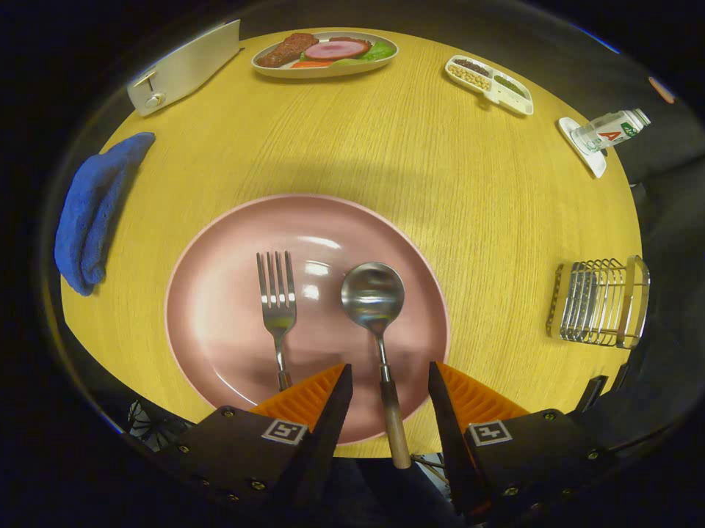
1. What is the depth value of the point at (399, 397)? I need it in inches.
Depth: 6.0 inches.
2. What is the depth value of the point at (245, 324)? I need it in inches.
Depth: 6.3 inches.
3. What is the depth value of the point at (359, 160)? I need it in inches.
Depth: 7.7 inches.
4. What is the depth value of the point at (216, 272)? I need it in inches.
Depth: 6.3 inches.
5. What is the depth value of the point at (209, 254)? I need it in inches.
Depth: 6.1 inches.
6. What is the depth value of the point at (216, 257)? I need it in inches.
Depth: 6.2 inches.
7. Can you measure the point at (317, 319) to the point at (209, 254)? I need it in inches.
Around 3.8 inches.
